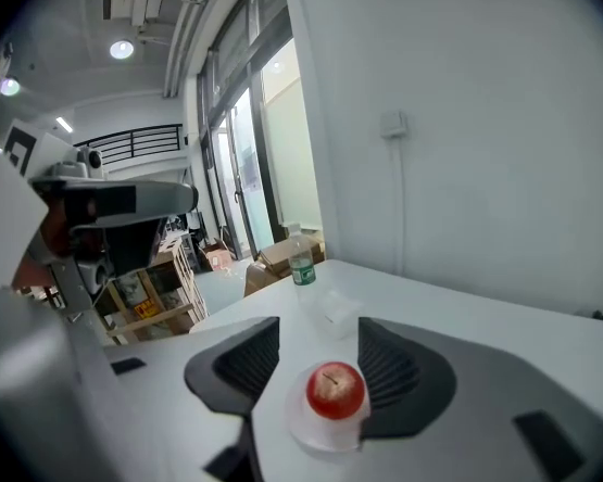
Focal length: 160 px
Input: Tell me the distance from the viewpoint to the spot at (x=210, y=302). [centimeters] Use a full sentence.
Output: The camera is separated from the spot at (x=210, y=302) by 191.2 centimeters.
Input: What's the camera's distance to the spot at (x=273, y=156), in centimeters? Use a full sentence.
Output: The estimated depth of the spot at (x=273, y=156) from the camera is 147.1 centimeters.
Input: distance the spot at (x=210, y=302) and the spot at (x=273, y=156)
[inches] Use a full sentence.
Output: The spot at (x=210, y=302) and the spot at (x=273, y=156) sit about 73.7 inches from each other.
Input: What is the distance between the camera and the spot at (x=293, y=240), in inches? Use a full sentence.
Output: From the viewpoint of this photo, the spot at (x=293, y=240) is 16.4 inches away.
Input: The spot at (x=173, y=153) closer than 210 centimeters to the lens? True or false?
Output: False
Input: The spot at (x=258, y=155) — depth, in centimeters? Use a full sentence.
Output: Along the camera's viewing axis, the spot at (x=258, y=155) is 152.1 centimeters out.
